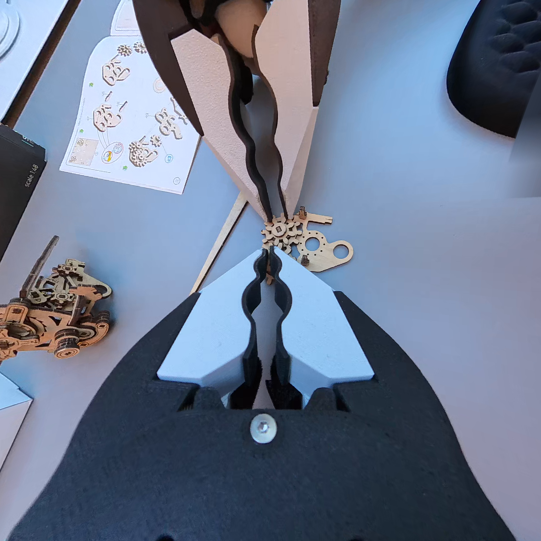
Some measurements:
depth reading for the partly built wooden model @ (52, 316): 14.9 centimeters.
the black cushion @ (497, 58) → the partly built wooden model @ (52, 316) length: 32.4 centimeters.
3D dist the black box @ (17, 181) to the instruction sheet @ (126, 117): 11.7 centimeters.
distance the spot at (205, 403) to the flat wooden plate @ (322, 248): 12.3 centimeters.
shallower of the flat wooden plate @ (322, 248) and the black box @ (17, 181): The flat wooden plate.
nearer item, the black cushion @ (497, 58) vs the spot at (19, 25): The black cushion @ (497, 58).
